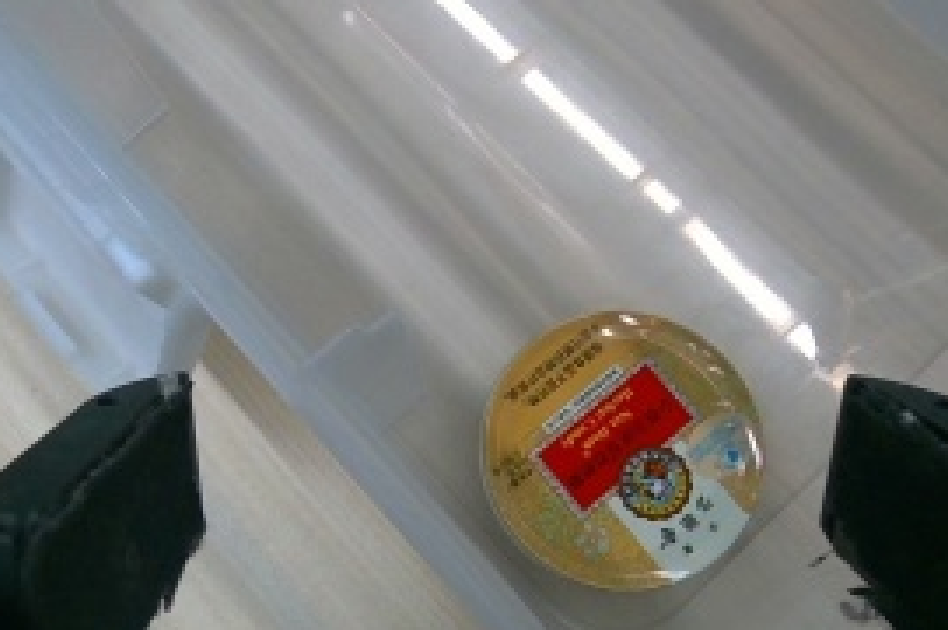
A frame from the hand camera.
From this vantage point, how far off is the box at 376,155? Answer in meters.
0.233
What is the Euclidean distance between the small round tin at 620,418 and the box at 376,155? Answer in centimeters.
11.0
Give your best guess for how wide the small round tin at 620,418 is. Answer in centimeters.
6.8
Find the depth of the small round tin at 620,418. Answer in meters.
0.189
